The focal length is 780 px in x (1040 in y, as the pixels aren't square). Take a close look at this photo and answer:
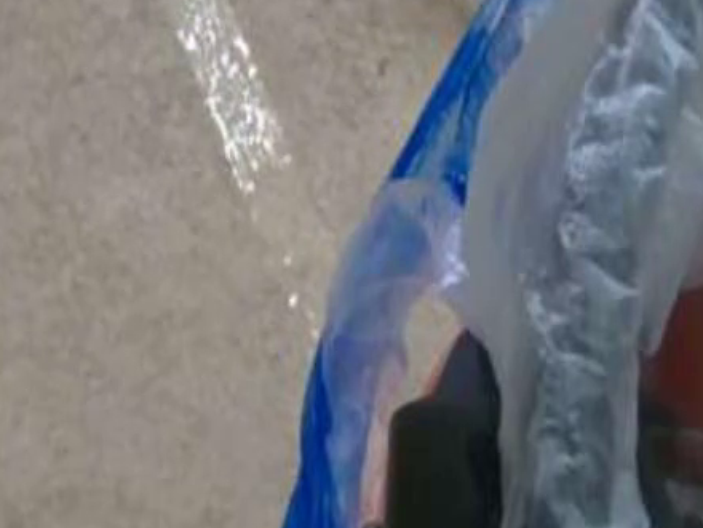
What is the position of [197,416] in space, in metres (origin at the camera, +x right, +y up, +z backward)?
(-0.087, -0.067, -0.458)

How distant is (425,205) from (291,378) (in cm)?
33.9

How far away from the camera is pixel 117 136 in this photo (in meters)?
0.52

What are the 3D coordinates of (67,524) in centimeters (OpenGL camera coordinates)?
(-14.9, -10.4, -42.4)

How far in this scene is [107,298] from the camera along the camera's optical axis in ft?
1.56

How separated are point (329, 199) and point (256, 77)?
8.3 cm

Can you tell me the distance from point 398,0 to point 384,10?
1.5 cm

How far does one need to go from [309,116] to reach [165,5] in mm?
112

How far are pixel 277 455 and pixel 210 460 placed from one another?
0.124 ft

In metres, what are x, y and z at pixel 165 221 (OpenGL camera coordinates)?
(-0.112, 0.018, -0.502)

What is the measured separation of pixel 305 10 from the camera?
586 millimetres

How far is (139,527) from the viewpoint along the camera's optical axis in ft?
1.41

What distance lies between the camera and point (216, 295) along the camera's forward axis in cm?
49.0

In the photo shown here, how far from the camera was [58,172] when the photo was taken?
0.50 m

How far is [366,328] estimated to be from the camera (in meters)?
0.15

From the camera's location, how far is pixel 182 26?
55.9cm

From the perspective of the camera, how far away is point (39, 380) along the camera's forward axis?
1.479ft

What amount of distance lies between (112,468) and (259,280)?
0.399 ft
